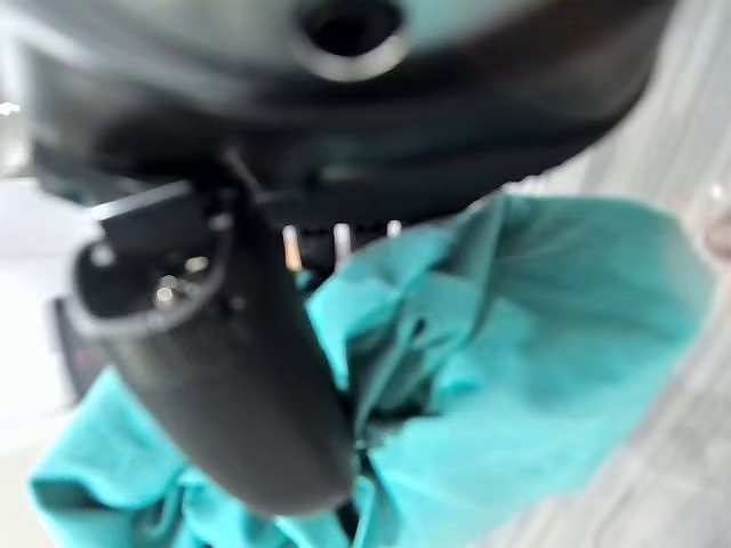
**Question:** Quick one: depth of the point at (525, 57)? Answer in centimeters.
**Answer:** 4.5 cm

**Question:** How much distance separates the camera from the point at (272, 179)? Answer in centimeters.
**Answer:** 6.2 cm

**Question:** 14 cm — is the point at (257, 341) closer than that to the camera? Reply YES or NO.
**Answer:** YES

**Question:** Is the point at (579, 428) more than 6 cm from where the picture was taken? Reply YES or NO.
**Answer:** YES

